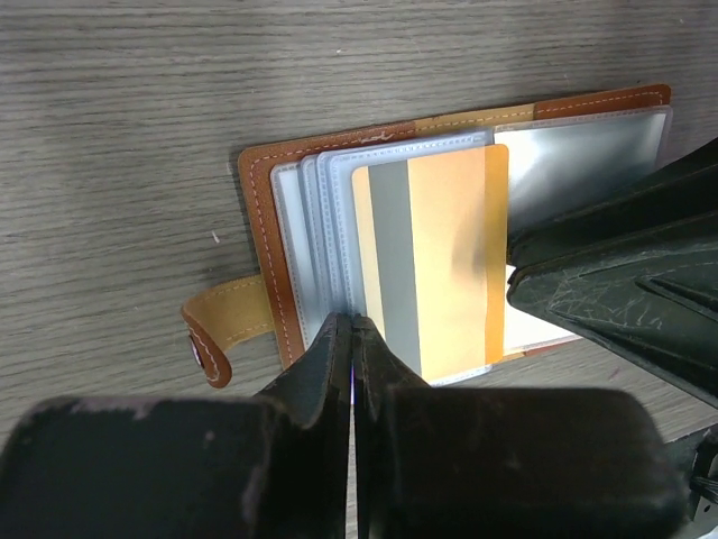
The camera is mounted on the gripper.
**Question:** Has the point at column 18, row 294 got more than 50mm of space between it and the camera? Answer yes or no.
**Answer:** yes

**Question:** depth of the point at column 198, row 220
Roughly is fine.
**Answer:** 133mm, roughly.

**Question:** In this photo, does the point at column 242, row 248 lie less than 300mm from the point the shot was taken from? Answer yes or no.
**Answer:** yes

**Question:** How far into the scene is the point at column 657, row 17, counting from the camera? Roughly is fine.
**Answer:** Somewhere near 163mm.

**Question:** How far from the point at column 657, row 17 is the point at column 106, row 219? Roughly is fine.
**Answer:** approx 204mm

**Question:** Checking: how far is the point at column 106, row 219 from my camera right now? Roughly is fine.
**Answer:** Close to 124mm.

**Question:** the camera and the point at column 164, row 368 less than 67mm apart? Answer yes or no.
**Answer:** no

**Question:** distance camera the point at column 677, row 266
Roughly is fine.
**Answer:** Depth: 119mm.

